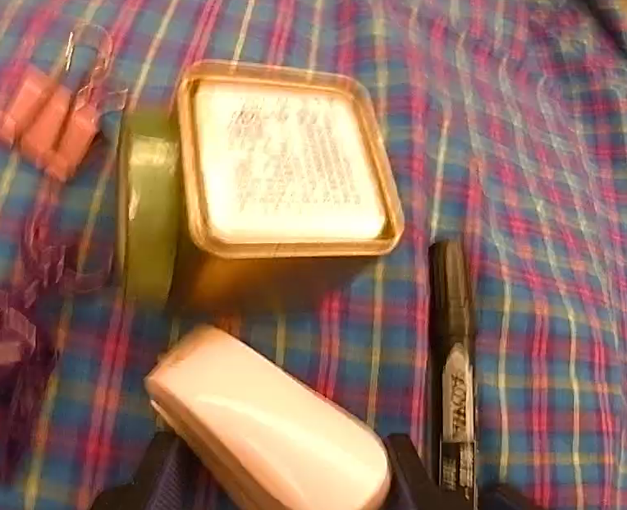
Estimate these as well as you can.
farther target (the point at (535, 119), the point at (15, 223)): point at (535, 119)
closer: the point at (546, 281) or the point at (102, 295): point at (102, 295)
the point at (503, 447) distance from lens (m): 0.149
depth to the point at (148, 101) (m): 0.156
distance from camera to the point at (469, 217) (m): 0.178
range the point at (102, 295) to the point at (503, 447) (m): 0.132
